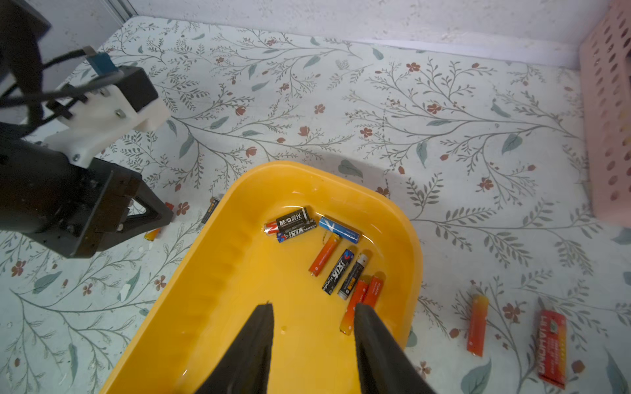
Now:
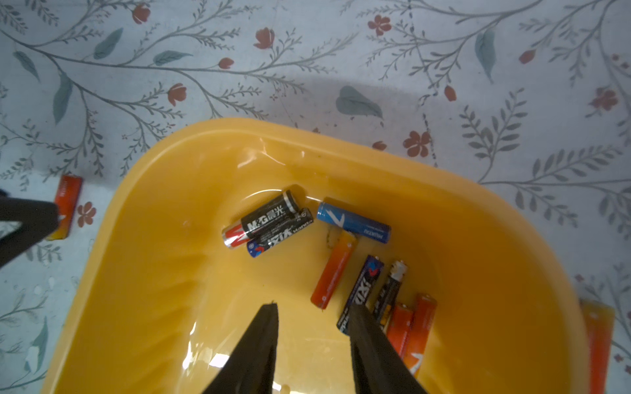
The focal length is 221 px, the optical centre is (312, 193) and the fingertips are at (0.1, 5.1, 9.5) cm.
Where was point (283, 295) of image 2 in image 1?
[292, 266]
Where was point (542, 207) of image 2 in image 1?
[451, 237]
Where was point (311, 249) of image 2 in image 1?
[313, 241]
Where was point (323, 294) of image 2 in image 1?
[316, 267]
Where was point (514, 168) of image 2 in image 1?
[435, 213]
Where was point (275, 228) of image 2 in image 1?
[294, 226]
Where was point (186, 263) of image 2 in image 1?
[242, 236]
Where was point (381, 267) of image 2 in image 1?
[352, 255]
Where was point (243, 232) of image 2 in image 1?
[276, 226]
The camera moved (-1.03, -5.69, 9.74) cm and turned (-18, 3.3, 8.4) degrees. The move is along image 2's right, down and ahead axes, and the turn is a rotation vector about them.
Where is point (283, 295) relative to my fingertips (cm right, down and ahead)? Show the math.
Same point in image 1: (292, 266)
Lens distortion: small
Without the rotation = (292, 266) rotated by (18, -3.3, -8.4) degrees = (286, 197)
Disparity in y = 197 - 295 = -98 px
Pixels from centre = 197 - 193 = 4 px
Depth = (focal length * move down - pixels from centre * move ahead) / disparity = (221 * (-5.69) - 4 * 9.74) / (-98) = (-1257.49 - 38.96) / (-98) = -1296.45 / (-98) = 13.2 cm
Right of the camera ≈ -1.8 cm
Down from the camera ≈ 5.8 cm
From the fingertips = (right, down, depth) - fingertips = (-1.8, 5.8, 13.2) - (0.1, 5.1, 9.5) = (-1.9, 0.7, 3.7) cm
Between the fingers? no
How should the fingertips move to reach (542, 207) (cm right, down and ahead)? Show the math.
Same point in image 1: (451, 237)
Lens distortion: small
Without the rotation = (451, 237) rotated by (18, -3.3, -8.4) degrees = (434, 148)
Disparity in x = 434 - 542 = -108 px
Pixels from centre = 434 - 312 = 122 px
Depth = (focal length * move right - pixels from centre * move ahead) / disparity = (221 * (-1.03) - 122 * 9.74) / (-108) = (-227.63 - 1188.28) / (-108) = -1415.91 / (-108) = 13.1 cm
Right of the camera = (x - centre x) * depth / focal length = (542 - 312) * 13.1 / 221 = 13.6 cm
Down from the camera = (y - centre y) * depth / focal length = (207 - 193) * 13.1 / 221 = 0.8 cm
From the fingertips = (right, down, depth) - fingertips = (13.6, 0.8, 13.1) - (0.1, 5.1, 9.5) = (13.5, -4.3, 3.6) cm
Between the fingers? no
